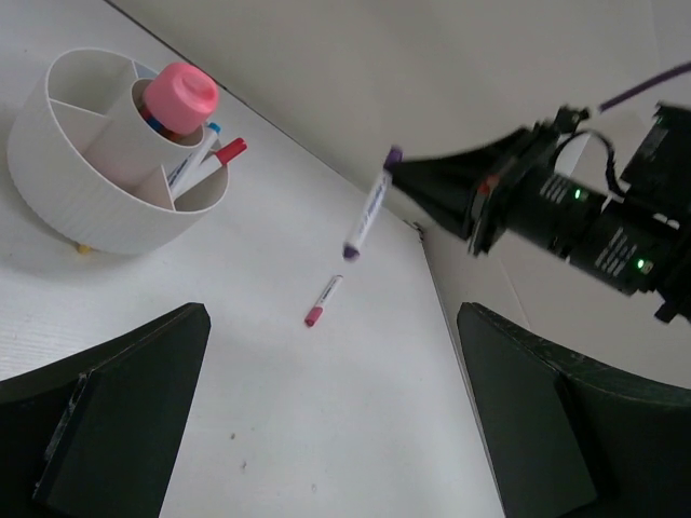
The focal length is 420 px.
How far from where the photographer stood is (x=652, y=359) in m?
0.72

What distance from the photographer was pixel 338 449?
47.2cm

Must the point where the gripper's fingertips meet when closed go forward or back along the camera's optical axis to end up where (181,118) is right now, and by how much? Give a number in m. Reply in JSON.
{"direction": "forward", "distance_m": 0.150}

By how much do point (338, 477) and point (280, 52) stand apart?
576 millimetres

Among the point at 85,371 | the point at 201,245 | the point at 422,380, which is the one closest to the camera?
the point at 85,371

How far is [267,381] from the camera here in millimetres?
434

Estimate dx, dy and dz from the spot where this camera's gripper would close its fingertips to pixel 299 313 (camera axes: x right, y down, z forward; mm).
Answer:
(-55, 44, 376)

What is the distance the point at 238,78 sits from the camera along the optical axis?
2.118 ft

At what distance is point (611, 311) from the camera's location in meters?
0.78

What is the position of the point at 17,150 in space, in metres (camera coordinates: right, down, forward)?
(-0.228, -0.079, 0.288)

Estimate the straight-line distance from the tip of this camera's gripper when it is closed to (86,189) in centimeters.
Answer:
22.5

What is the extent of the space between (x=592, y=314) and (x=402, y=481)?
0.51 metres

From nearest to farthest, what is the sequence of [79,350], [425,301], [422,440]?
[79,350], [422,440], [425,301]

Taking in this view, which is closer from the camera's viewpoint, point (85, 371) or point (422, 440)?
point (85, 371)

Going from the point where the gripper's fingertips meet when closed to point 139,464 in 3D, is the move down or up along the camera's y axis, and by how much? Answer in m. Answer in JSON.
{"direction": "down", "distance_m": 0.032}

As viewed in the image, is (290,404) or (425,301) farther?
(425,301)

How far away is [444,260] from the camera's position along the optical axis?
1042 millimetres

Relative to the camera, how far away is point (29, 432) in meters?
0.07

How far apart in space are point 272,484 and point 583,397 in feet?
1.23

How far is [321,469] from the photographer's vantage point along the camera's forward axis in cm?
43.8

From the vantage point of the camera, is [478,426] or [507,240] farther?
[507,240]

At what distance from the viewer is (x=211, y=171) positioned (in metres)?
0.37

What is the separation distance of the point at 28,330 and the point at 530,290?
33.47 inches

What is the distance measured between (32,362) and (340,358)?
0.34 meters

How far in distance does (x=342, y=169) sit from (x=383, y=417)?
488 mm

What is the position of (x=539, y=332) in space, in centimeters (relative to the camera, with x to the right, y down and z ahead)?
(38.6, 13.7, 85.0)

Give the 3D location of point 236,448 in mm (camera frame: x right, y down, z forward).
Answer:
(-98, 162, 371)
